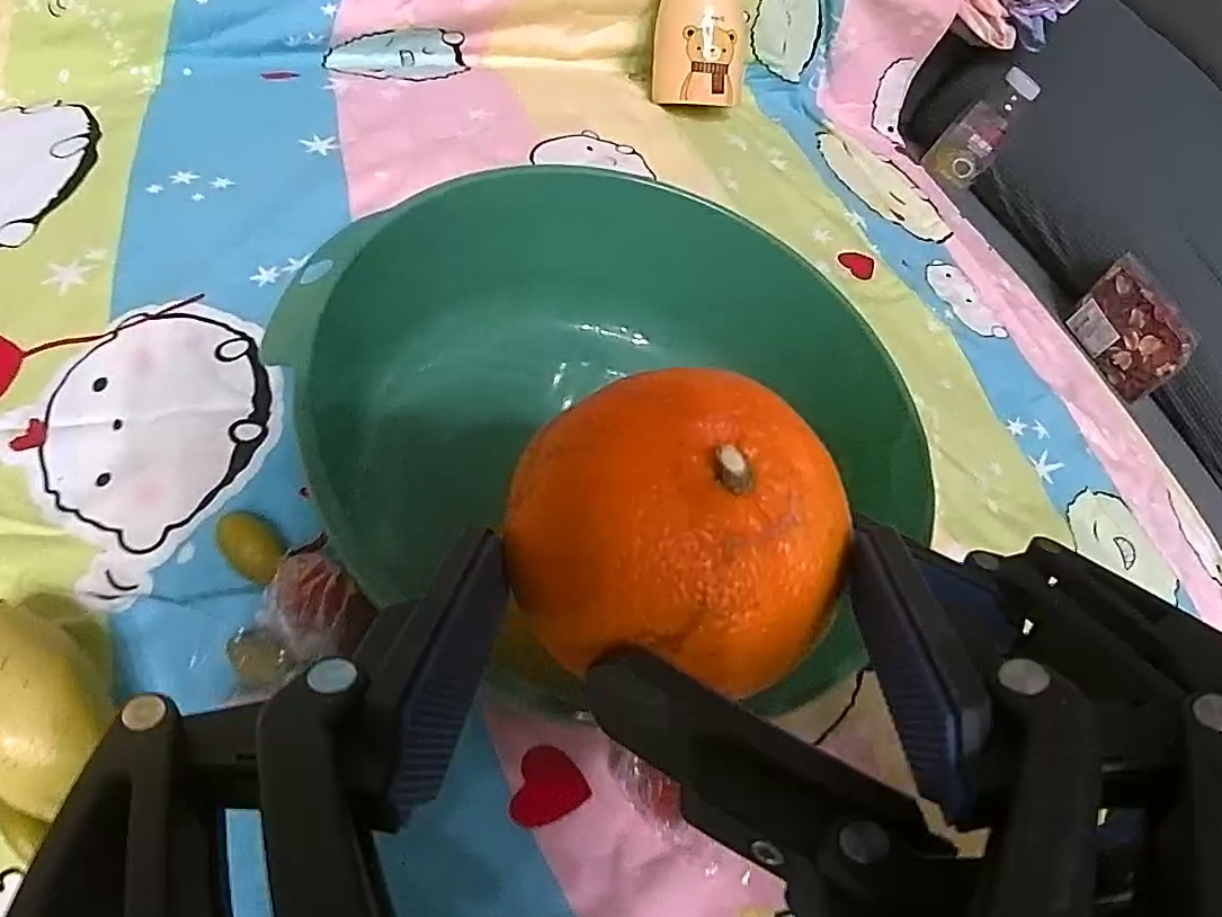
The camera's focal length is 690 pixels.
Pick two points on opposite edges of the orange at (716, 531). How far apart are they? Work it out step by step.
Physical size ≈ 5.8 cm
Edges: (510, 503), (846, 550)
Size in pixels = √((846 - 510)² + (550 - 503)²) = 339 px
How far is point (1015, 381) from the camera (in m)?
0.473
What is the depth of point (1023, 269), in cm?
68.6
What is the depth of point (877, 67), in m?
0.671
